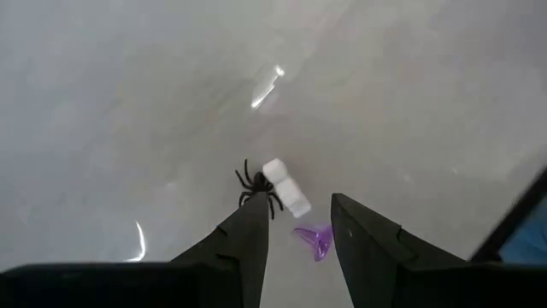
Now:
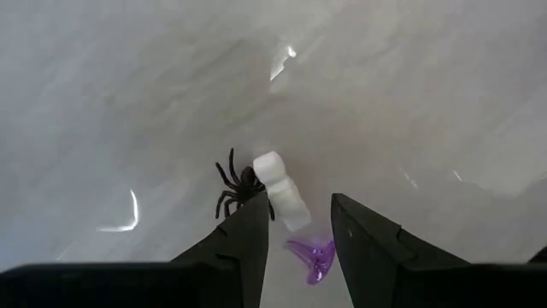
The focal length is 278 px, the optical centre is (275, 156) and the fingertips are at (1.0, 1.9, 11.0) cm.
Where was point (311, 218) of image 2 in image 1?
[311, 208]
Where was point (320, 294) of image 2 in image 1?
[324, 271]
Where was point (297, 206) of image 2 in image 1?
[299, 198]
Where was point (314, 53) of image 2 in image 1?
[297, 77]
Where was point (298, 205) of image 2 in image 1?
[300, 198]
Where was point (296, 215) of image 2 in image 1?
[299, 205]
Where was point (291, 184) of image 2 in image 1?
[293, 182]
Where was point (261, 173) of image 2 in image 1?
[269, 175]
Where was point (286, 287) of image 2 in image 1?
[296, 267]
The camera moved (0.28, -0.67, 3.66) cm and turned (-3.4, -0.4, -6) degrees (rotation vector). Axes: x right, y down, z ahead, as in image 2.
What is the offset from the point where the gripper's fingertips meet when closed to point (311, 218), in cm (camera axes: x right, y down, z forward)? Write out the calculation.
Match in image 1: (311, 208)
Lens distortion: small
With the camera's turn undone = (311, 208) rotated by (3.4, 0.4, 6) degrees = (308, 195)
Parallax in y = 195 - 218 = -23 px
Pixels from centre = 195 - 156 = 39 px
Depth = (focal length · move down - pixels from centre · move ahead) / parallax = (278 · (-0.67) - 39 · 3.66) / (-23) = (-186.26 - 142.74) / (-23) = -329 / (-23) = 14.3 cm
Right of the camera = (x - centre x) · depth / focal length = (311 - 275) · 14.3 / 278 = 1.9 cm
Down from the camera = (y - centre y) · depth / focal length = (218 - 156) · 14.3 / 278 = 3.2 cm
Offset = (right, down, depth) - fingertips = (1.9, 3.2, 14.3) - (1.0, 1.9, 11.0) = (0.9, 1.3, 3.3) cm
Would closing now pinch that exact spot? no
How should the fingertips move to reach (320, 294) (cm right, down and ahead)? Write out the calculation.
Match in image 1: (324, 271)
Lens distortion: small
With the camera's turn undone = (324, 271) rotated by (3.4, 0.4, 6) degrees = (314, 257)
Parallax in y = 257 - 294 = -37 px
Pixels from centre = 257 - 156 = 101 px
Depth = (focal length · move down - pixels from centre · move ahead) / parallax = (278 · (-0.67) - 101 · 3.66) / (-37) = (-186.26 - 369.66) / (-37) = -555.92 / (-37) = 15.0 cm
Right of the camera = (x - centre x) · depth / focal length = (320 - 275) · 15.0 / 278 = 2.4 cm
Down from the camera = (y - centre y) · depth / focal length = (294 - 156) · 15.0 / 278 = 7.4 cm
Offset = (right, down, depth) - fingertips = (2.4, 7.4, 15.0) - (1.0, 1.9, 11.0) = (1.4, 5.5, 4.0) cm
Would closing now pinch that exact spot? no
